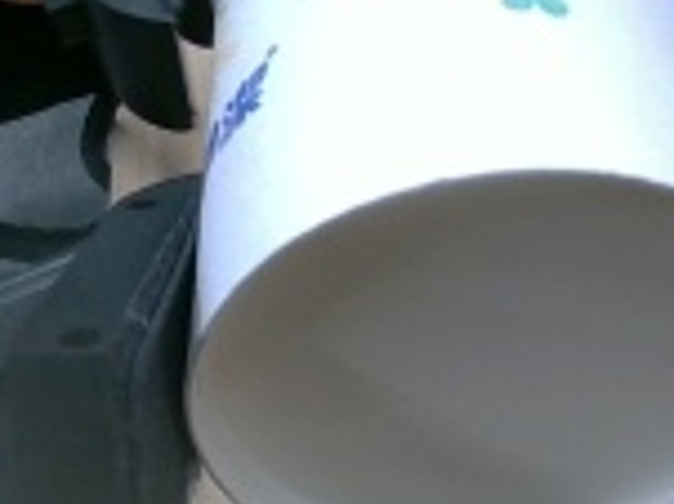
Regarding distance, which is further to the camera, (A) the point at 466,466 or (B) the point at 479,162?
(A) the point at 466,466

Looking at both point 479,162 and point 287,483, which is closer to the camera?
point 479,162

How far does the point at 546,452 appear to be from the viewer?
0.076 m

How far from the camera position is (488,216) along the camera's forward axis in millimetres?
60

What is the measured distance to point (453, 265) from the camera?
0.063 m

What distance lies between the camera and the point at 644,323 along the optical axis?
0.067m

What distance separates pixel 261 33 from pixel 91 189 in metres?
1.417

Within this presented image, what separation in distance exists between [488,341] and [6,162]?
1.608 m

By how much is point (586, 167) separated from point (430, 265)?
0.039ft

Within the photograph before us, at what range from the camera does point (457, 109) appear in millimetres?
60

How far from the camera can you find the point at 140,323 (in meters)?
0.066

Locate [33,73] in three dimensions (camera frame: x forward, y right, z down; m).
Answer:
(1.416, -0.437, -0.260)

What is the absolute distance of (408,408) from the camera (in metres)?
0.073

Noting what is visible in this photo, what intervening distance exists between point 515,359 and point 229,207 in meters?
0.023

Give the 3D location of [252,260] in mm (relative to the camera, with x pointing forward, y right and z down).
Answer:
(62, -5, 0)

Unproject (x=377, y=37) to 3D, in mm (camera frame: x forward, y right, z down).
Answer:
(67, 3, -15)

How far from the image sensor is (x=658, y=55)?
67 mm

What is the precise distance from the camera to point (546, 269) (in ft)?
0.207

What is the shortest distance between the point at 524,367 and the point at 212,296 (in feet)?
0.075
